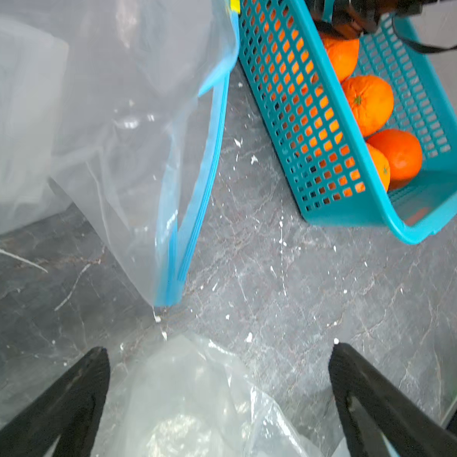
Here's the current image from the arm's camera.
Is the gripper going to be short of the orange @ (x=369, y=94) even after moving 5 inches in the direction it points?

yes

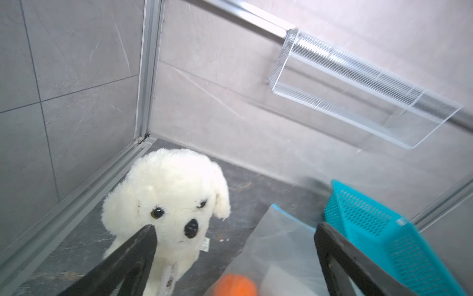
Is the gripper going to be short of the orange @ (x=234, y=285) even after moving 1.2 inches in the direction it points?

yes

